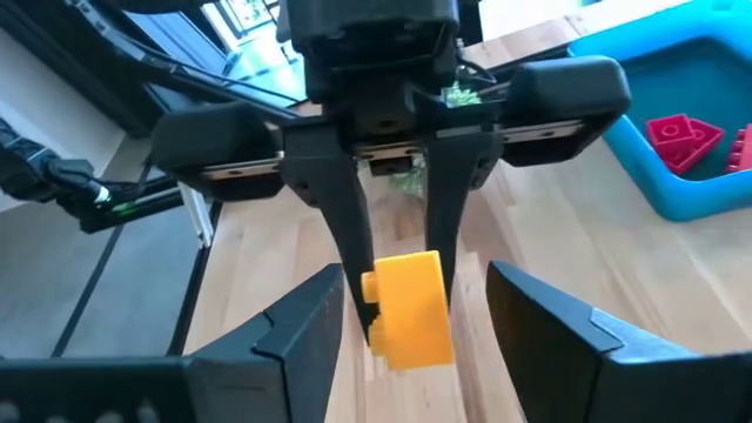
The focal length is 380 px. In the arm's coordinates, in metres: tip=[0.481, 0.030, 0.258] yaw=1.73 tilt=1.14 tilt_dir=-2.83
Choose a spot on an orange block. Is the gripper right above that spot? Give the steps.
Orange block: pixel (403, 286)
Going straight down, the gripper lands at: (422, 285)
Offset right in the image ~ -0.006 m
Offset up in the image ~ 0.001 m
Image right, in the arm's axes = (cos(yaw), sin(yaw)) = (cos(1.73), sin(1.73)) = (-0.159, 0.987)
Image up, in the arm's axes = (-sin(yaw), cos(yaw)) = (-0.987, -0.159)
Move = offset right * image right + offset up * image up = -0.006 * (-0.159, 0.987) + 0.001 * (-0.987, -0.159) = (0.000, -0.006) m
Goal = tip + move = (0.481, 0.030) + (0.000, -0.006) = (0.481, 0.024) m
Length of the move = sqrt(0.000**2 + (-0.006)**2) = 0.006 m
Lined up (within 0.02 m)? 0.006 < 0.02, so yes
